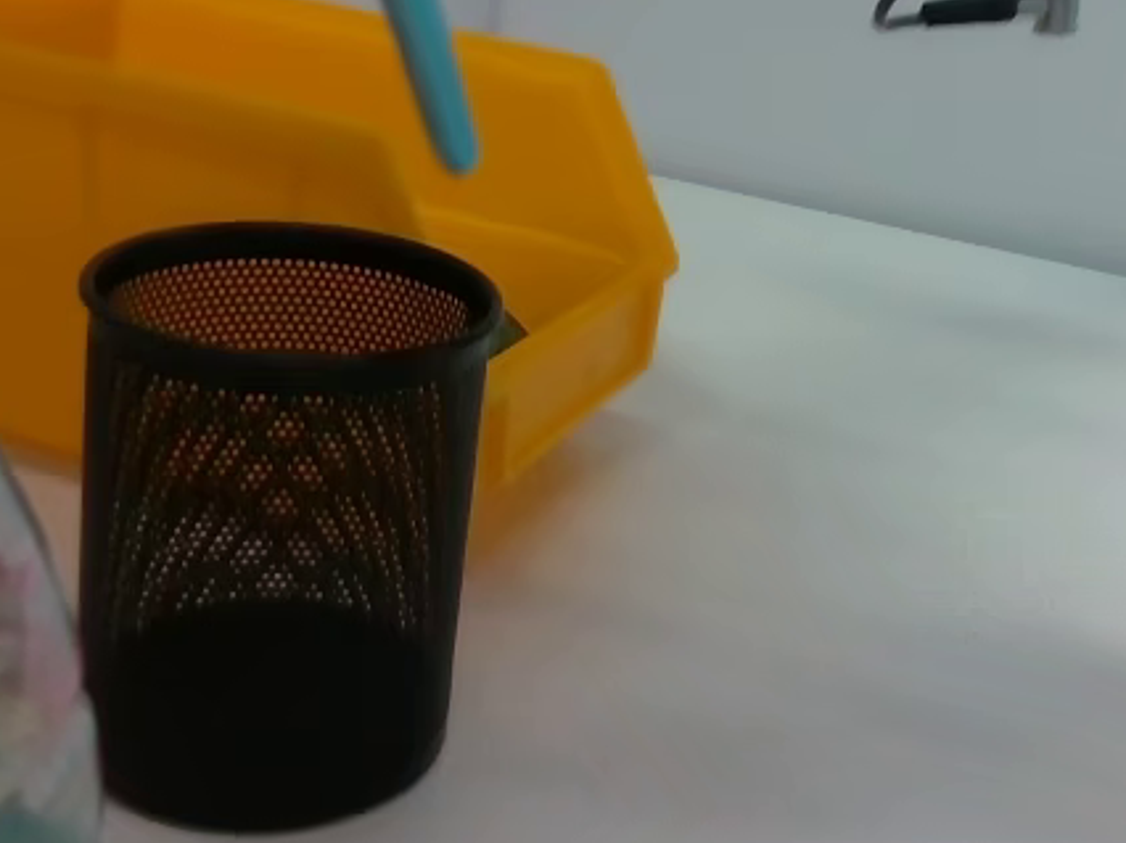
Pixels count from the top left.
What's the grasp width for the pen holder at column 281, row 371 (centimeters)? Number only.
7.4
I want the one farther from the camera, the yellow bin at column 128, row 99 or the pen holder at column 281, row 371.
yellow bin
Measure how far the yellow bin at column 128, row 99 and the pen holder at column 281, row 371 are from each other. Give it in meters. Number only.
0.153
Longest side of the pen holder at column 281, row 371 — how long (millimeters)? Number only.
129
